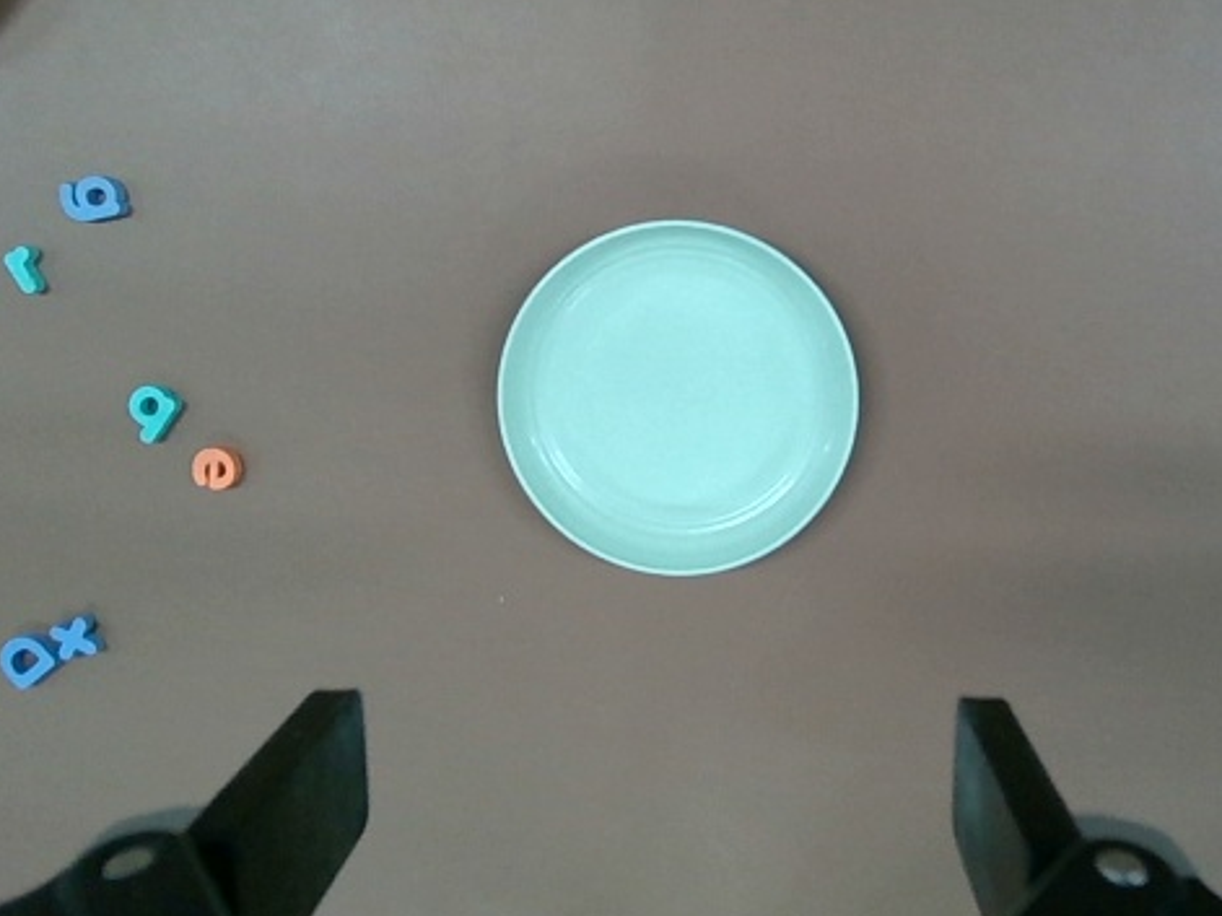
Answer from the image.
Query: narrower than 10 cm, the round pale mint-green shallow plate?
Result: nope
Query: From this vantage point, how far off is the round pale mint-green shallow plate? Round it.
Result: roughly 57 cm
